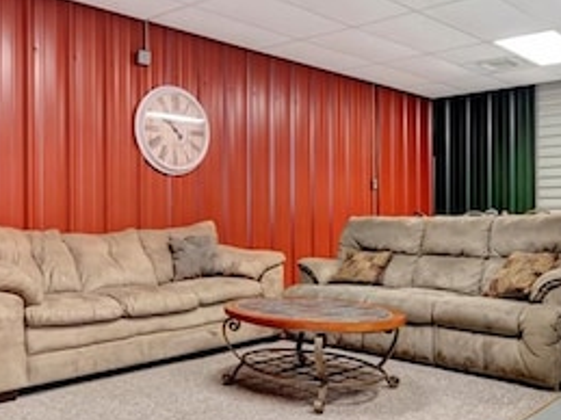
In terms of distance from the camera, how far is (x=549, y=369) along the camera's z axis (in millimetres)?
3639

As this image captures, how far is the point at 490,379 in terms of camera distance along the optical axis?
3.92 m

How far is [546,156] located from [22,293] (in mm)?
6629

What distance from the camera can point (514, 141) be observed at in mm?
8129

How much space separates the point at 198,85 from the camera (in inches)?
230

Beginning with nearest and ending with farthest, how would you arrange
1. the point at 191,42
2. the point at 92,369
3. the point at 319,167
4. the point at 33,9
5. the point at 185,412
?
the point at 185,412
the point at 92,369
the point at 33,9
the point at 191,42
the point at 319,167

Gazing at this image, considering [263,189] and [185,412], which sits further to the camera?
[263,189]

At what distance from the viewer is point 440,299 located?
4.23 metres

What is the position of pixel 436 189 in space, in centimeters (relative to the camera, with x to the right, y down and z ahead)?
(231, -31, 892)

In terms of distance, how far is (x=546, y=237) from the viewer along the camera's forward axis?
4.50m

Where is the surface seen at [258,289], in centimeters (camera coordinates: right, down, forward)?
(-17, 65, 512)

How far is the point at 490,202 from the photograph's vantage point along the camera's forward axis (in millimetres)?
8389

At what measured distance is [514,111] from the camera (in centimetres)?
812

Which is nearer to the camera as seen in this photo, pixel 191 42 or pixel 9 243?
pixel 9 243

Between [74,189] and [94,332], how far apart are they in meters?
1.46

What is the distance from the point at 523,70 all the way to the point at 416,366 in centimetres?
431

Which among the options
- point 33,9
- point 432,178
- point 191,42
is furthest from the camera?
point 432,178

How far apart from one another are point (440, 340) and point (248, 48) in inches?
141

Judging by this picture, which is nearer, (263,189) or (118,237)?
(118,237)

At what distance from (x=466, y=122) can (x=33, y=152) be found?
19.6 feet

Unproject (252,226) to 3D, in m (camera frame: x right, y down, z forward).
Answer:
(-0.28, 0.16, 6.35)

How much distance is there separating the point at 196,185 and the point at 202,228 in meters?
0.54

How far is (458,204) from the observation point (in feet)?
28.6
